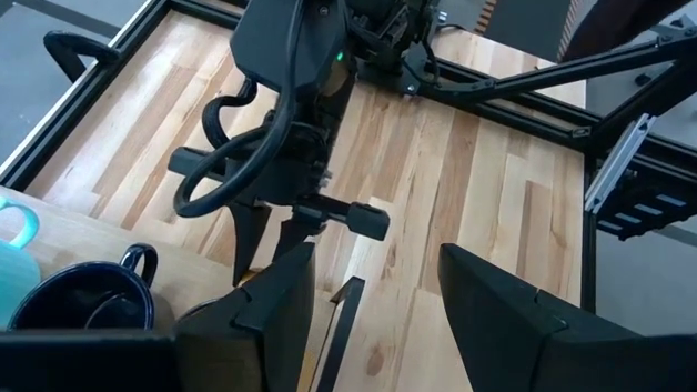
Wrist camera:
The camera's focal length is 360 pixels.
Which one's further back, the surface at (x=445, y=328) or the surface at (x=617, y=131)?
the surface at (x=617, y=131)
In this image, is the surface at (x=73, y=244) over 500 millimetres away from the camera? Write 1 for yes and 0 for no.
0
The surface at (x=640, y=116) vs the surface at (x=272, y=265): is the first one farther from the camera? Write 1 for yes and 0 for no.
1
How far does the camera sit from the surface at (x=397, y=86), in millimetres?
565 millimetres
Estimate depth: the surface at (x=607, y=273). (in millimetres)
1386 millimetres
